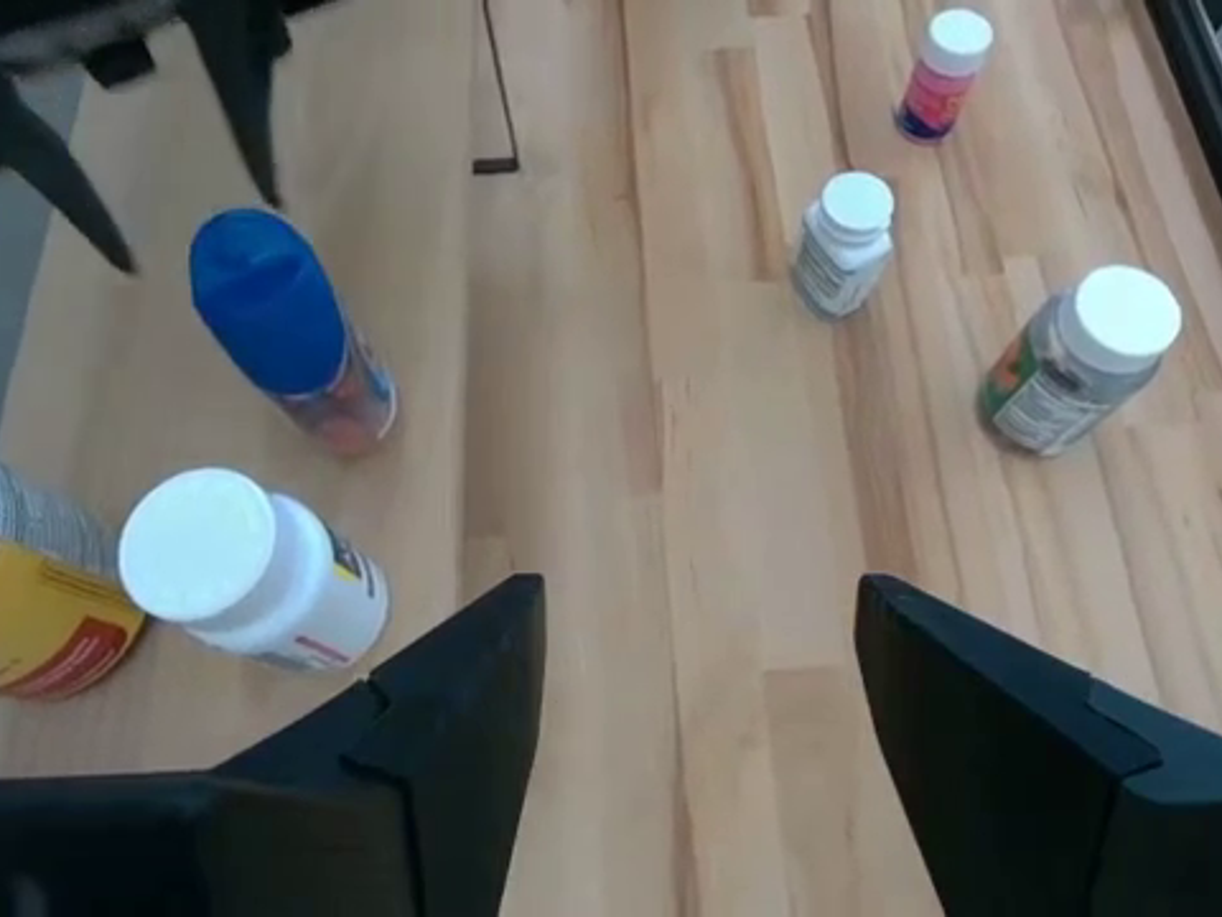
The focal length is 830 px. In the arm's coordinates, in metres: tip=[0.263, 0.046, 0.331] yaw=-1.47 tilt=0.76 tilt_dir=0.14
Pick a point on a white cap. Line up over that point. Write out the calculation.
White cap: at (1123, 314)
Where the gripper would land: (680, 759)
Offset right in the picture ≈ 0.210 m
Offset up in the picture ≈ 0.190 m
Picture right, in the arm's axes = (cos(yaw), sin(yaw)) = (cos(-1.47), sin(-1.47)) = (0.101, -0.995)
Picture up, in the arm's axes = (-sin(yaw), cos(yaw)) = (0.995, 0.101)
Move = offset right × picture right + offset up × picture up = 0.210 × (0.101, -0.995) + 0.190 × (0.995, 0.101) = (0.210, -0.190) m
New position = tip + move = (0.263, 0.046) + (0.210, -0.190) = (0.473, -0.144) m
Distance to move = √(0.210² + (-0.190)²) = 0.283 m
Lined up before moving (within 0.02 m)? 0.283 ≥ 0.02, so no
